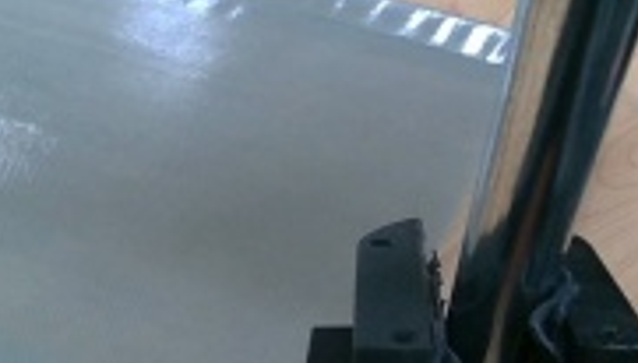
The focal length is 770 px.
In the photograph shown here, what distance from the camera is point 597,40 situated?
70 millimetres

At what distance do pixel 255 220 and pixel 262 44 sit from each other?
0.113m

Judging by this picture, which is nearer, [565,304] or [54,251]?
[565,304]

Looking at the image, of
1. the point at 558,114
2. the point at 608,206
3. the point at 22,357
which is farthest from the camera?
the point at 608,206

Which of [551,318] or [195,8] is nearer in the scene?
[551,318]

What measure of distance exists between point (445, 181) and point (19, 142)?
0.134 meters

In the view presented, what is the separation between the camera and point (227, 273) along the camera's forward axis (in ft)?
0.675

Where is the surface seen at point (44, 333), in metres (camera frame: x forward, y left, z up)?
(0.184, 0.065, -0.036)

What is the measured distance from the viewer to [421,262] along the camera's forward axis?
0.096 metres

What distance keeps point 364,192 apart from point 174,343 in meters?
0.083

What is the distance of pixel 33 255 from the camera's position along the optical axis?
206 millimetres

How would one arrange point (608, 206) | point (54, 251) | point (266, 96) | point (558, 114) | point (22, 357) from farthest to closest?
point (266, 96) → point (608, 206) → point (54, 251) → point (22, 357) → point (558, 114)

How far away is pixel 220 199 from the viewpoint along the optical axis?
0.760 feet

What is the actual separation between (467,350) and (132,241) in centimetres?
14.3

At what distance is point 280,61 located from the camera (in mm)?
308

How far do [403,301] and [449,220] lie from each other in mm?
150

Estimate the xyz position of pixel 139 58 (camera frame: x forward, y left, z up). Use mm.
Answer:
(299, 66, 45)

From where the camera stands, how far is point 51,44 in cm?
30.1

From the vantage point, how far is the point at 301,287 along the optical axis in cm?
20.4

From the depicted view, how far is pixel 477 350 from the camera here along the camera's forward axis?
0.087 metres

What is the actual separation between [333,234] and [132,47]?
129mm

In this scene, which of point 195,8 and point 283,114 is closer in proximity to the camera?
point 283,114

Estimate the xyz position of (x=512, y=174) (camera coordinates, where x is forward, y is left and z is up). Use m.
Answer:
(0.078, -0.020, 0.001)
